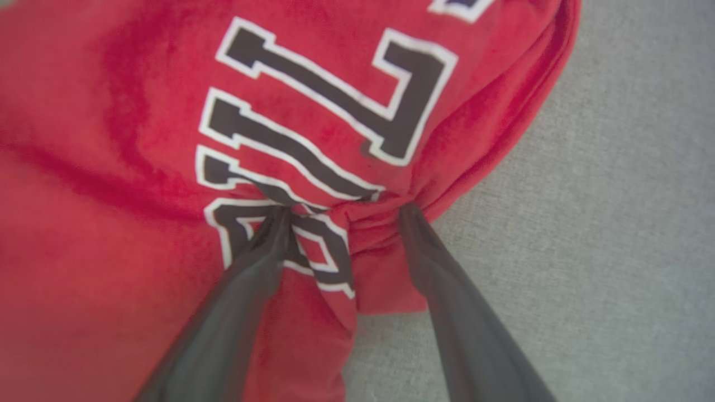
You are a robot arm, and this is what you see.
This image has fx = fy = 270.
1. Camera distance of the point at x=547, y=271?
4.1in.
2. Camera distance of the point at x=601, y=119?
3.8in.
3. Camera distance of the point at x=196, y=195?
3.5in.
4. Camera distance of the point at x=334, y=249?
3.5in.
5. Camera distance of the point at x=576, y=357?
4.5in.
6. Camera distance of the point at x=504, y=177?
3.8in.
